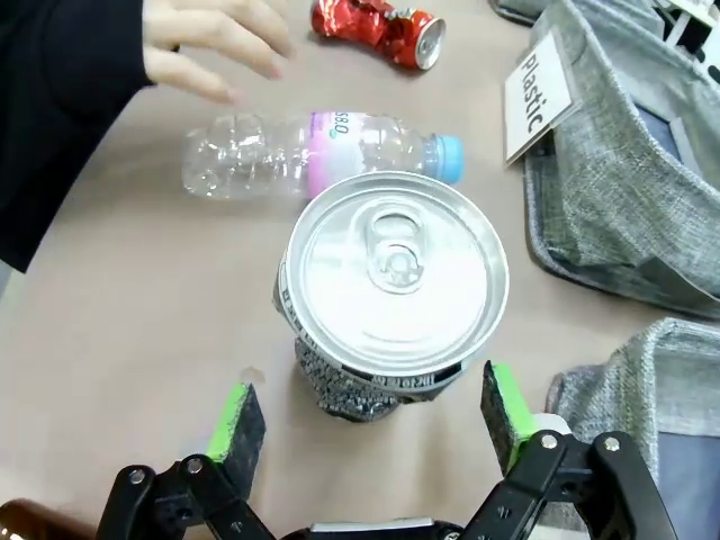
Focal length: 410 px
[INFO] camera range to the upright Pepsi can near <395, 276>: 95 millimetres.
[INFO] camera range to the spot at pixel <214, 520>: 74 millimetres.
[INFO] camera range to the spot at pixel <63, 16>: 134 millimetres.
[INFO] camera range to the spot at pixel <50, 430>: 178 millimetres.
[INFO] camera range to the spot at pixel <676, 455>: 189 millimetres.
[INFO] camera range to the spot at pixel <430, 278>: 96 millimetres.
